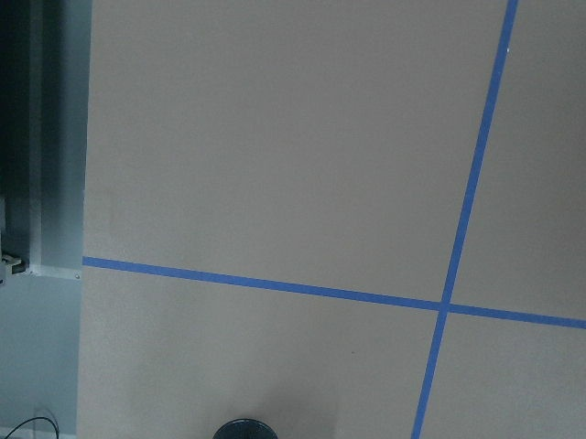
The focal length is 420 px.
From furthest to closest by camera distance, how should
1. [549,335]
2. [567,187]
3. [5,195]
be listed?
[5,195], [549,335], [567,187]

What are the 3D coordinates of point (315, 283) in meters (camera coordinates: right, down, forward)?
(0.025, 0.068, 0.468)

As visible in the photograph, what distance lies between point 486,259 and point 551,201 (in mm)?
90

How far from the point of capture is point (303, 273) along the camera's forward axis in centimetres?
46.5

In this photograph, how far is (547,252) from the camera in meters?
0.461

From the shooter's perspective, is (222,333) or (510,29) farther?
(222,333)

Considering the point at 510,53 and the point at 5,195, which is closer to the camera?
the point at 510,53

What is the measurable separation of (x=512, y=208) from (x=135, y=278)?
412 mm

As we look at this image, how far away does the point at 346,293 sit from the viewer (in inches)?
18.51

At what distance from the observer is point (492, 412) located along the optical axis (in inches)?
19.81

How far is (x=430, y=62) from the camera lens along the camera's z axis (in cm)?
41.9

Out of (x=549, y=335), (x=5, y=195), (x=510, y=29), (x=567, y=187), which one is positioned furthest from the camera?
(x=5, y=195)

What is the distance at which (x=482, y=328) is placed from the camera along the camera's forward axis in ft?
1.575

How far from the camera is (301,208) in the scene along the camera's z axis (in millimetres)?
449

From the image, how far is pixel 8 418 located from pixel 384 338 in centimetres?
154.9

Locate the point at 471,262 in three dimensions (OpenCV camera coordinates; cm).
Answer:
(19.4, 4.5, 46.3)

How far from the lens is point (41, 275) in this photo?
1.343 m

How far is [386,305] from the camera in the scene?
0.474 m

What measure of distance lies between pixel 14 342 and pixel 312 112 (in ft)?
4.711

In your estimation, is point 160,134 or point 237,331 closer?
point 160,134

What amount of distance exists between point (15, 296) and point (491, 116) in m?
1.474

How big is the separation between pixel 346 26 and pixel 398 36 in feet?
0.170

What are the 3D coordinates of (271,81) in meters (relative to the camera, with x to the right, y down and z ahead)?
(-0.021, -0.139, 0.422)
